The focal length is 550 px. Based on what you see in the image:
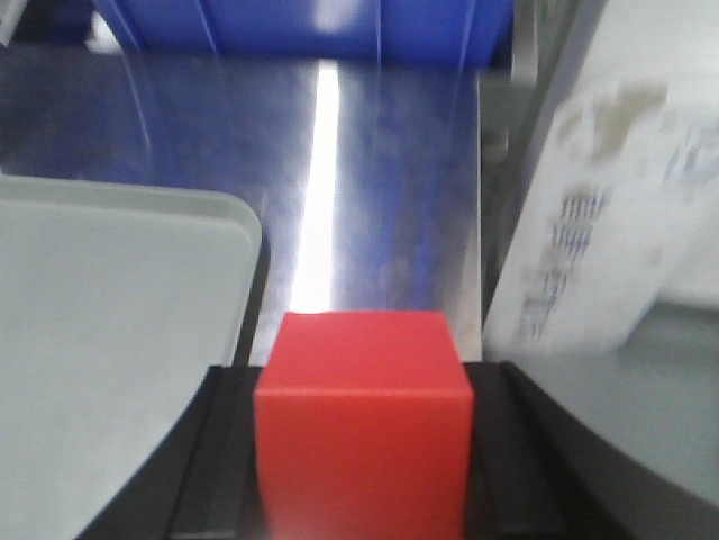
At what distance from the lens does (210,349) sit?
1.020 ft

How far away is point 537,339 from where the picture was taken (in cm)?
114.3

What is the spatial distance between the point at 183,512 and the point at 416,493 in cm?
3.2

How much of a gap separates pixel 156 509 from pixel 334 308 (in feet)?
0.848

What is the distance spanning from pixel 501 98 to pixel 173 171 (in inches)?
10.39

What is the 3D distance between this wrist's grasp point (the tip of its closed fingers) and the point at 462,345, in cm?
20.9

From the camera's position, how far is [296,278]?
13.47 inches

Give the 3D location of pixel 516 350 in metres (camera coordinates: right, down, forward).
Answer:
(0.327, 0.206, 1.166)

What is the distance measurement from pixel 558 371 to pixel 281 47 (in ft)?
3.094

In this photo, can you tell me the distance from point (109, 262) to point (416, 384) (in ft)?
0.997

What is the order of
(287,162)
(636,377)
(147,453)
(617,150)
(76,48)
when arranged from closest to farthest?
(147,453)
(287,162)
(76,48)
(617,150)
(636,377)

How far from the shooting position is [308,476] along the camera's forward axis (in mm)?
81

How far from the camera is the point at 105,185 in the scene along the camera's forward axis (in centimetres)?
35.1

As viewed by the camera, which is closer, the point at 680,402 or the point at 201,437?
the point at 201,437

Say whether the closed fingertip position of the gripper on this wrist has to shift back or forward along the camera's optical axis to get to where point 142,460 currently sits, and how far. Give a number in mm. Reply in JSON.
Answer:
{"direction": "forward", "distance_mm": 159}

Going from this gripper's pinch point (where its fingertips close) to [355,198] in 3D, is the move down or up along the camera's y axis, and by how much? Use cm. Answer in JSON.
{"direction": "up", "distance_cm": 6.6}

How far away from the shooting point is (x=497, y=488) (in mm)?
77

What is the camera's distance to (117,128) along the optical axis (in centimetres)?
40.5

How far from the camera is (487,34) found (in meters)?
0.420

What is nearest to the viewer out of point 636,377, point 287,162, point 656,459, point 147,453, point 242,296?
point 147,453

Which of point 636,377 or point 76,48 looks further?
point 636,377

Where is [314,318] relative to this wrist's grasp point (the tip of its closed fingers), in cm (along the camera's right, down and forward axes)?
(-0.9, -1.7, -1.3)

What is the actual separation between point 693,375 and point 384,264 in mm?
1063

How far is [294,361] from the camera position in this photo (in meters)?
0.088

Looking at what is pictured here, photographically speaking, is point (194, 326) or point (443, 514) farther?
point (194, 326)

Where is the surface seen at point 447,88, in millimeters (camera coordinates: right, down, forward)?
(68, -126, 432)

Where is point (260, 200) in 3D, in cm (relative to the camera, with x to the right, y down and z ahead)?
(-6.6, -3.4, 37.3)
